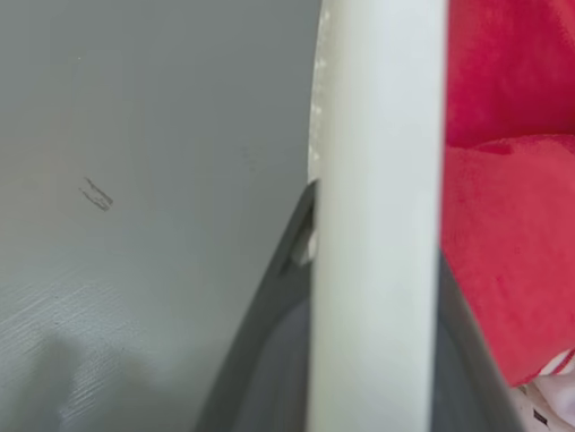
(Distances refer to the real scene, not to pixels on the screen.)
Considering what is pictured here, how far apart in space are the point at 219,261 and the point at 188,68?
5.35 inches

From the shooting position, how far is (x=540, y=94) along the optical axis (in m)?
0.156

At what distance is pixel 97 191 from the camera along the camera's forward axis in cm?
36.2

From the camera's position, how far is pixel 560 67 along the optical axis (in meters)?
0.152

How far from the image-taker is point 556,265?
0.152m

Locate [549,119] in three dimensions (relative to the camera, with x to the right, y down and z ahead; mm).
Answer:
(78, -29, 157)

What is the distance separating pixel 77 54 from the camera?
1.121 ft

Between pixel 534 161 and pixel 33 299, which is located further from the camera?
pixel 33 299

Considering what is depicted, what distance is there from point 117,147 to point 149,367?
15.6cm

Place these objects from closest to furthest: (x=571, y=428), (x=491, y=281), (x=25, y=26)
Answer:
(x=491, y=281) → (x=571, y=428) → (x=25, y=26)

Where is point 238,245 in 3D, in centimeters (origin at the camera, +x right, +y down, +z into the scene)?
(-3.4, 2.0, 40.2)

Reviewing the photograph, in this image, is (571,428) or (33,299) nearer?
(571,428)

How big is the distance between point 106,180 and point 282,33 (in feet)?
0.484

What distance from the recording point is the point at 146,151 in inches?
14.43

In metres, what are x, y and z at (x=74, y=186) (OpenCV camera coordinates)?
(-0.133, -0.019, 0.357)

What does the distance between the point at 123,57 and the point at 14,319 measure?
0.175m

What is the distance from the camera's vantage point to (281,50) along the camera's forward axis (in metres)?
0.360

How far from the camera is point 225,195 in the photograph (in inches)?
15.26

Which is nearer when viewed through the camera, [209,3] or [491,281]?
[491,281]

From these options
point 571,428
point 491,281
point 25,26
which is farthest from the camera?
point 25,26

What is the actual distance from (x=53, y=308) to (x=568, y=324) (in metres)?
0.311

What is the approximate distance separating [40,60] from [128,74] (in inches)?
2.02

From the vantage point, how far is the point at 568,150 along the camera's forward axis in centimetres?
15.1
